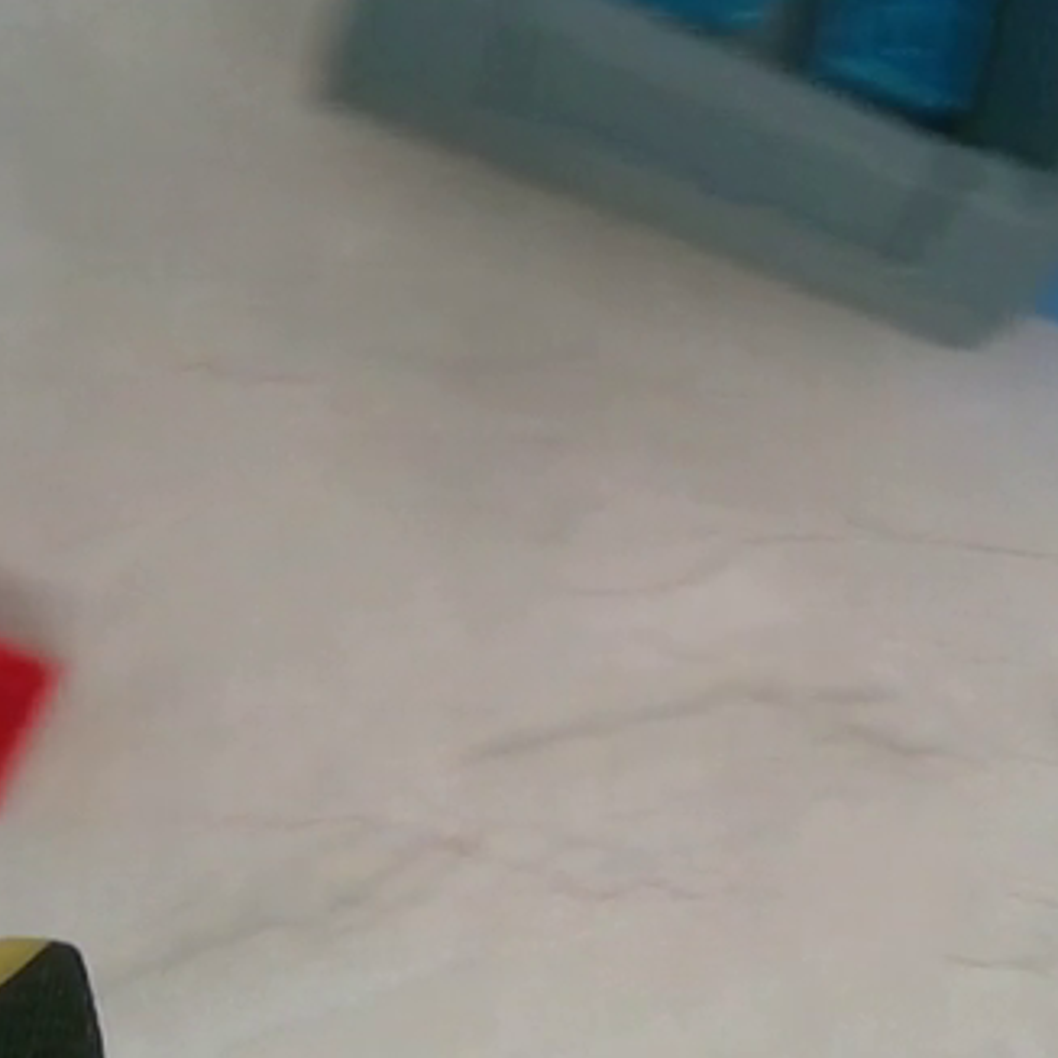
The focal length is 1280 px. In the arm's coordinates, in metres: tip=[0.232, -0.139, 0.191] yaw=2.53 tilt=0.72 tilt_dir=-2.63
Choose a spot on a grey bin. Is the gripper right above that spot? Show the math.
Grey bin: pixel (694, 118)
Going straight down, the gripper lands at: (278, 850)
Offset right in the picture: about 0.064 m
Offset up in the picture: about 0.137 m
Picture right, in the arm's axes = (cos(yaw), sin(yaw)) = (cos(2.53), sin(2.53)) = (-0.819, 0.574)
Picture up, in the arm's axes = (-sin(yaw), cos(yaw)) = (-0.574, -0.819)
Move = offset right * picture right + offset up * picture up = 0.064 * (-0.819, 0.574) + 0.137 * (-0.574, -0.819) = (-0.131, -0.075) m
Goal = tip + move = (0.232, -0.139) + (-0.131, -0.075) = (0.101, -0.214) m
Length of the move = sqrt((-0.131)^2 + (-0.075)^2) = 0.151 m
Lined up (within 0.02 m)? 0.151 >= 0.02, so no
